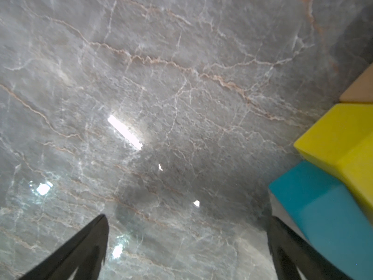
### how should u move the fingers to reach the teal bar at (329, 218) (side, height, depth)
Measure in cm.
right: 6.1, up: 2.8, back: 1.7

